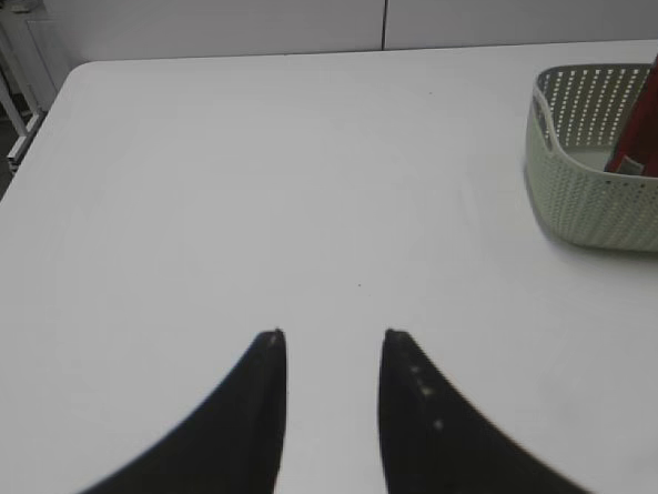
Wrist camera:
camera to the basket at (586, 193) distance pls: 38.7 cm
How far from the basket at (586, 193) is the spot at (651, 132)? 7.6 cm
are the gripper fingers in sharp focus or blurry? blurry
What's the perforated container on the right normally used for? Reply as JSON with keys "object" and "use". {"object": "basket", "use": "holding or carrying small items"}
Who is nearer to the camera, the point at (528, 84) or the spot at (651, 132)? the spot at (651, 132)
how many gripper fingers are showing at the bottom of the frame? two
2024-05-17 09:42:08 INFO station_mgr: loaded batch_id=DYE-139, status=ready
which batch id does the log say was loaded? DYE-139
